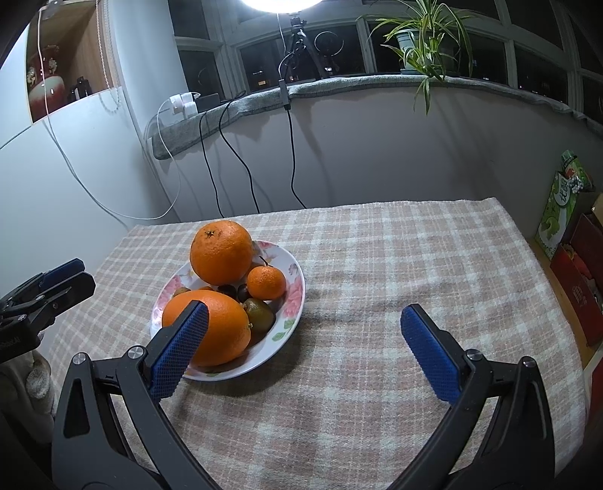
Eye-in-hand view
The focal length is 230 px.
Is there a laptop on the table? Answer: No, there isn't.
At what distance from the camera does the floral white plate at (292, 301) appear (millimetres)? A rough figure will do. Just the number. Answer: 207
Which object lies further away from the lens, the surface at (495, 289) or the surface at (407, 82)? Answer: surface at (407, 82)
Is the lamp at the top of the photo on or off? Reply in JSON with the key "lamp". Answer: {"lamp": "on"}
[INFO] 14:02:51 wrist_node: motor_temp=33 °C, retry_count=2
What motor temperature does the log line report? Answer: The log line reports a motor temperature of 33 °C.
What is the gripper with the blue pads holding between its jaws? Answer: The gripper isn't holding anything between its jaws.
